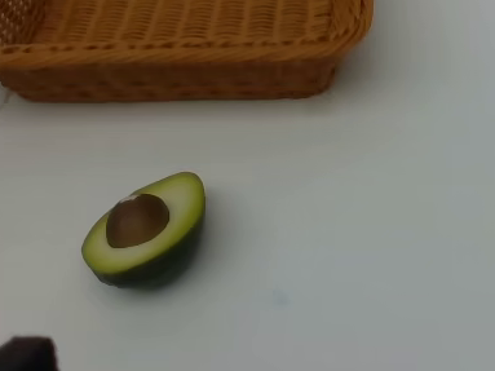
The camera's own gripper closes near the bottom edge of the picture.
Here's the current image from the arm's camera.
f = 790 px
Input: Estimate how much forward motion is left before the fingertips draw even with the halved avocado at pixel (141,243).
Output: 28.7 centimeters
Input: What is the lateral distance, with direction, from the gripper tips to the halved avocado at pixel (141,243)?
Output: left: 10.1 centimeters
